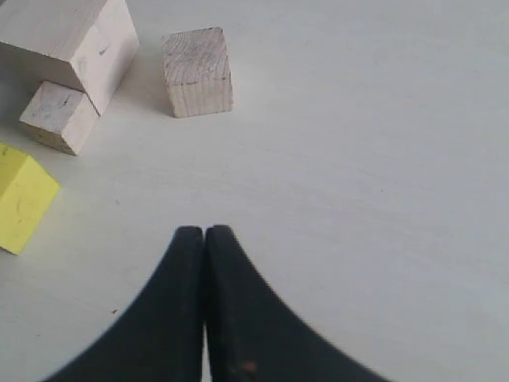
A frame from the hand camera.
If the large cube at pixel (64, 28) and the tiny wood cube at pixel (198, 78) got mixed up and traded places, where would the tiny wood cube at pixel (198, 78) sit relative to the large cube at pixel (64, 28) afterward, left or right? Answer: Left.
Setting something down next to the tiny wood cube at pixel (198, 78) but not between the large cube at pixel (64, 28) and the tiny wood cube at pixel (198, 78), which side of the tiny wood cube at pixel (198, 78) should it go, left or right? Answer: Right.
